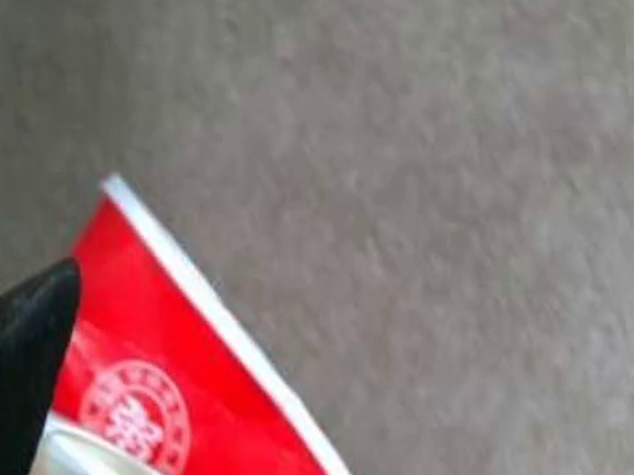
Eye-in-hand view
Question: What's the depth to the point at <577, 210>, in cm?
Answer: The depth is 27.1 centimeters.

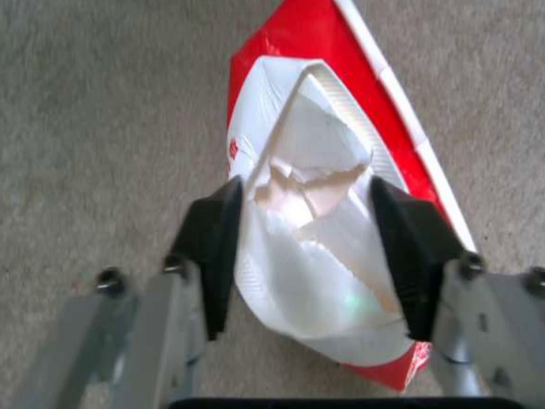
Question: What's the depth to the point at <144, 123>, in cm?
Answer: The depth is 15.3 centimeters.

